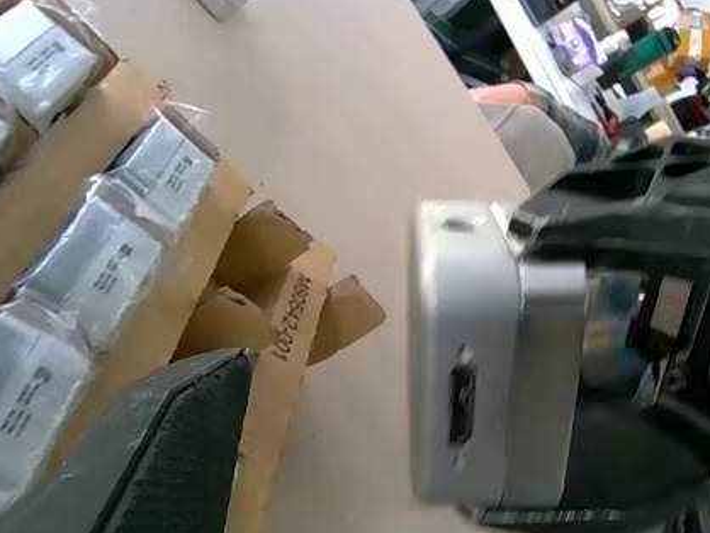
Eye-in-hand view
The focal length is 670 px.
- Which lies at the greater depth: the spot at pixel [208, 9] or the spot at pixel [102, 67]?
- The spot at pixel [208, 9].
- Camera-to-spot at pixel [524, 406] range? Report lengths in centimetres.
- Roughly 9.4 centimeters.
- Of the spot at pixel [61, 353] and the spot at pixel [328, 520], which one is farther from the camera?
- The spot at pixel [328, 520].
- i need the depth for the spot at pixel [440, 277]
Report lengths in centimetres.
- Roughly 9.1 centimeters.
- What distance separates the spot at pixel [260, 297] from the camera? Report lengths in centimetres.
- Roughly 24.5 centimeters.
